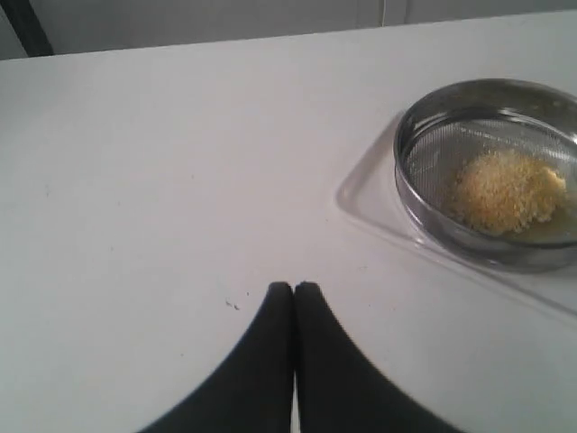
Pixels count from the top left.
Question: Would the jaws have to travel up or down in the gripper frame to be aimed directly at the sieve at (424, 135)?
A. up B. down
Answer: B

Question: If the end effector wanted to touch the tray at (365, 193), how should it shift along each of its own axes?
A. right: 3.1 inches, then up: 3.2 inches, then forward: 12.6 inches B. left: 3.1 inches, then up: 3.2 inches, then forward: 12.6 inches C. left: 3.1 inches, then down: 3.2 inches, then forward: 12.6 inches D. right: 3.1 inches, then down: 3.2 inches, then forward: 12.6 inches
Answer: D

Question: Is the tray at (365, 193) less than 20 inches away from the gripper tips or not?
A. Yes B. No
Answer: A

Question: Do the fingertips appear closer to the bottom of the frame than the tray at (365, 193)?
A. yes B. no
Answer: A

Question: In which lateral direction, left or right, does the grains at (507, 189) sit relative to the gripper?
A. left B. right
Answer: B

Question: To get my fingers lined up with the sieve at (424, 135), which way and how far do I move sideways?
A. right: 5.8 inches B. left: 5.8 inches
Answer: A

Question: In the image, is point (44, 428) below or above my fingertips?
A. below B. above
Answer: A

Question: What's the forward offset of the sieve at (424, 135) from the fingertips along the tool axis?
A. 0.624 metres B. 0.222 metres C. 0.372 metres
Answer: C

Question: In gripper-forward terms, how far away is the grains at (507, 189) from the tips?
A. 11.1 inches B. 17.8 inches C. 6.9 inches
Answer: A

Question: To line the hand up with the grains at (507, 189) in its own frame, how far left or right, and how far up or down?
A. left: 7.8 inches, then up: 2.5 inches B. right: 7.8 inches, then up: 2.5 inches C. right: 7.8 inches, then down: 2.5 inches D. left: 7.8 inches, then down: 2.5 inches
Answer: C

